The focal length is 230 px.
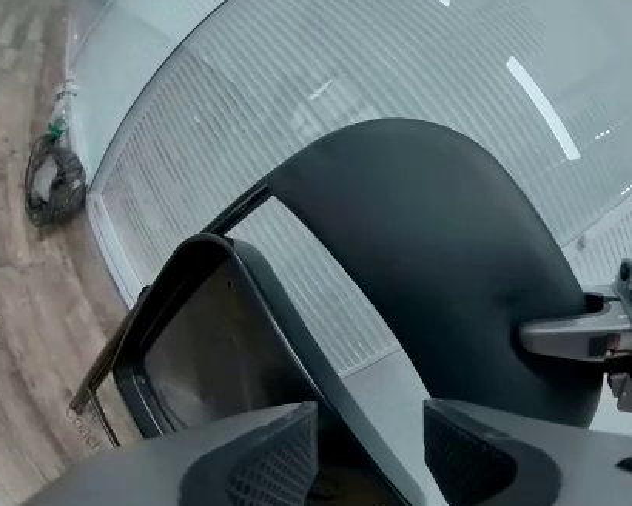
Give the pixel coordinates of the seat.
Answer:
[211, 344]

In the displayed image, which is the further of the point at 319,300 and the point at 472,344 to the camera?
the point at 319,300

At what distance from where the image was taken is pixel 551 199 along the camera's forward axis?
1.091 ft

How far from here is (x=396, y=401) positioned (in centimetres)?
47.9

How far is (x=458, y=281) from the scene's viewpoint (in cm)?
17.8

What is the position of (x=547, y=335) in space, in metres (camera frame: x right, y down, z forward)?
(0.191, 0.064, 0.125)

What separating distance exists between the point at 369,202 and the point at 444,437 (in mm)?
190

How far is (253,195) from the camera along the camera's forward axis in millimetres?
248

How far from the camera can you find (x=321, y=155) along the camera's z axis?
230 millimetres

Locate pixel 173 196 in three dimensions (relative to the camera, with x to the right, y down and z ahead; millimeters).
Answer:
(-424, -172, 675)

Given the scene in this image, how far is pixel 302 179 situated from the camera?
233 millimetres

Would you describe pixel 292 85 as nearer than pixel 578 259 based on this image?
No

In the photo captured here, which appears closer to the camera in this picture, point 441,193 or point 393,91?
point 441,193

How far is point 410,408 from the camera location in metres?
0.47

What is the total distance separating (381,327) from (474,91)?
563mm

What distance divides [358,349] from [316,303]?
149 mm

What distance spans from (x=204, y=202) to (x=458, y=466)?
71.1 centimetres

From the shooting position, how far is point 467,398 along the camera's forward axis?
160mm
